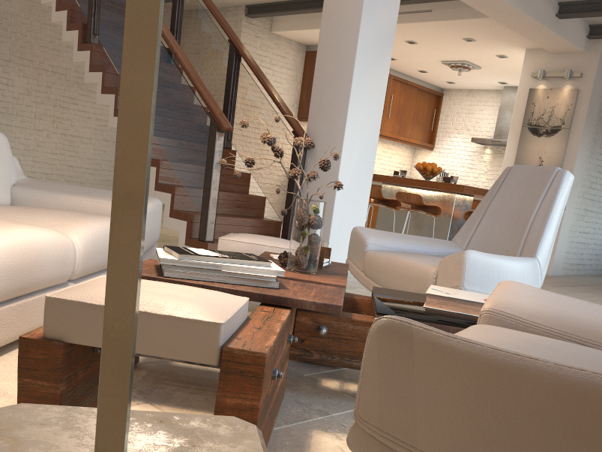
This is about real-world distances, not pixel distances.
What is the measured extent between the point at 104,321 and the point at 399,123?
12260 mm

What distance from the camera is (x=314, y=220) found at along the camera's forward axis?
2.49 m

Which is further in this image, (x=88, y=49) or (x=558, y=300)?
(x=88, y=49)

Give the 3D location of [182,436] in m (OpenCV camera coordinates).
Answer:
(-0.10, 0.17, 0.51)

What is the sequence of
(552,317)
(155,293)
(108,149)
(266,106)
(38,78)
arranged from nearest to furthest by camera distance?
(155,293) < (552,317) < (266,106) < (38,78) < (108,149)

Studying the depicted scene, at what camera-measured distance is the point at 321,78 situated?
18.9 feet

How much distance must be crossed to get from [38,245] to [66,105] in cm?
819

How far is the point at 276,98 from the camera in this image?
19.7ft

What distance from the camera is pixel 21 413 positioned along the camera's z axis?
0.51m

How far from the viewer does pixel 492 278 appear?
3015 mm

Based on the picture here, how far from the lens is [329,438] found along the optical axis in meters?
1.87

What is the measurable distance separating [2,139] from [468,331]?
285 cm

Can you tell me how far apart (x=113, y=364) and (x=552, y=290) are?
6993 mm

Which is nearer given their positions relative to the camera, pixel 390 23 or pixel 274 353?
pixel 274 353

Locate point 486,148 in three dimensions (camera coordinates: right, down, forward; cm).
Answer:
(341, -140, 1232)

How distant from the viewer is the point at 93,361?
1.63 meters

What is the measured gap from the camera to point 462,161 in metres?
12.7

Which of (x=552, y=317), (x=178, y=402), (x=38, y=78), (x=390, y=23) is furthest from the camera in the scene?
(x=38, y=78)

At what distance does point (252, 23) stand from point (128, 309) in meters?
10.3

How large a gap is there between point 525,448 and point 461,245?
9.92ft

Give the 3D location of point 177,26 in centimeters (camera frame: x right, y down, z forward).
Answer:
(-125, -199, 712)

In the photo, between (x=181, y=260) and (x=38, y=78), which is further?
(x=38, y=78)

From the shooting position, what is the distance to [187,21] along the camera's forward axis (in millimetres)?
7031
